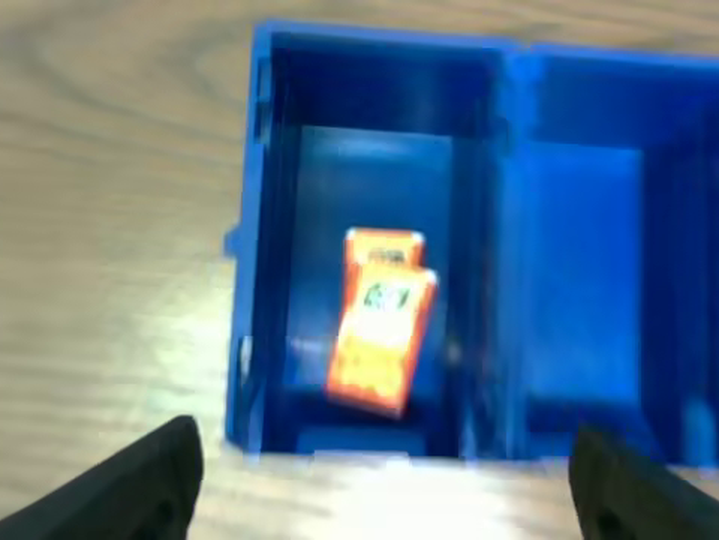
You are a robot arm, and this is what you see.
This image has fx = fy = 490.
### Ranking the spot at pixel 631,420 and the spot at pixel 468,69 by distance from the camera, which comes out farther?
the spot at pixel 631,420

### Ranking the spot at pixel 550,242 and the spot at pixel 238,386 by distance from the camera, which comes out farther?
the spot at pixel 550,242

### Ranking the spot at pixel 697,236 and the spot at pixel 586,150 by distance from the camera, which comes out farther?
the spot at pixel 586,150

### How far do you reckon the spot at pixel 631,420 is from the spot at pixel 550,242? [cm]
10.1 centimeters

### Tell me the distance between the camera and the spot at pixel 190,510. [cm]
9.9 centimeters

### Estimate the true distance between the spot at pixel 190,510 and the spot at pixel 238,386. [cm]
7.0 centimeters

